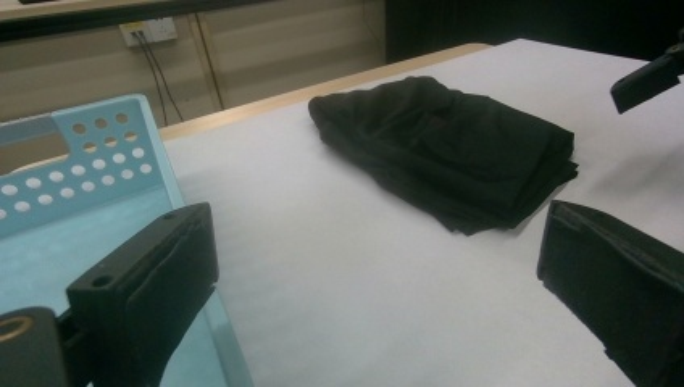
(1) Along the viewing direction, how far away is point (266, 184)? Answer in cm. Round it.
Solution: 31
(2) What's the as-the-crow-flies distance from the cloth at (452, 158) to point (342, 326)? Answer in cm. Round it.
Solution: 16
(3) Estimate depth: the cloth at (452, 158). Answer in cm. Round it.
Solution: 28
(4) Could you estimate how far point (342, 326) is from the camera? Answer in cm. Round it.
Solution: 19
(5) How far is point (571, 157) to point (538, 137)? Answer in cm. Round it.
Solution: 5
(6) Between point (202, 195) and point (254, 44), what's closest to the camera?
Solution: point (202, 195)
